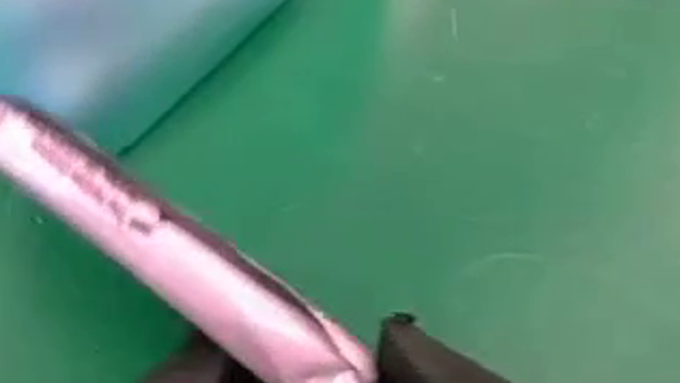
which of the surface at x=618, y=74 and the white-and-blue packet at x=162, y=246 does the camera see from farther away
surface at x=618, y=74
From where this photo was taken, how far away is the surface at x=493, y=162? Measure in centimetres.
14.3
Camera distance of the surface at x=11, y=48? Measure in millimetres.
102
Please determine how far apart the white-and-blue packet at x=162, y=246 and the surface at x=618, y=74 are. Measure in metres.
0.119
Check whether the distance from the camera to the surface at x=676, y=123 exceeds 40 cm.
No.
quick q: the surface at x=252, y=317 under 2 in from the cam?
No.
